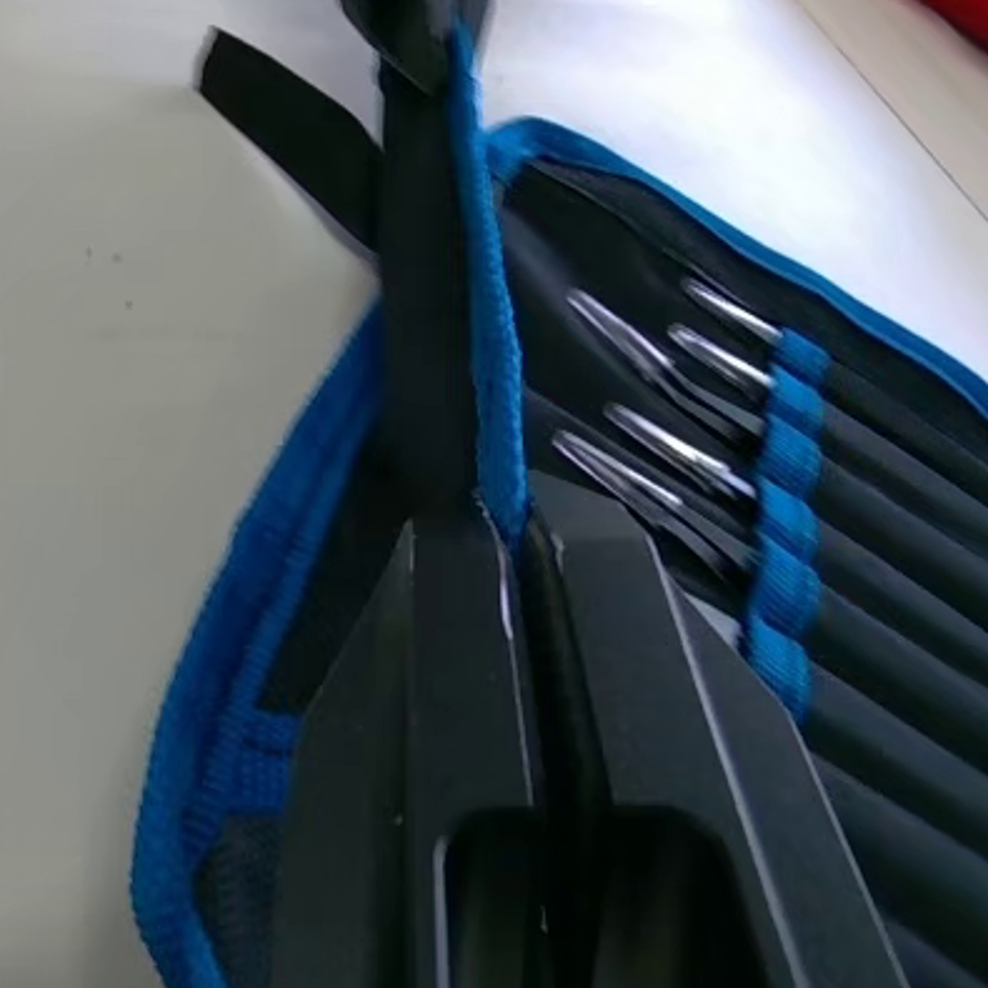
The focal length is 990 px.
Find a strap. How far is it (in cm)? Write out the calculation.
Location: (293, 123)
Opposite edges: (270, 162), (330, 98)
Apparent size = √((330 - 270)² + (162 - 98)²) = 88 px
Physical size ≈ 1.9 cm
Distance = focal length · physical size / apparent size = 990 · 1.9 / 88 = 21.4 cm
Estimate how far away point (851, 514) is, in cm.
19.8
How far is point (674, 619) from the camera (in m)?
0.070
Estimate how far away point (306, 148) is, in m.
0.196
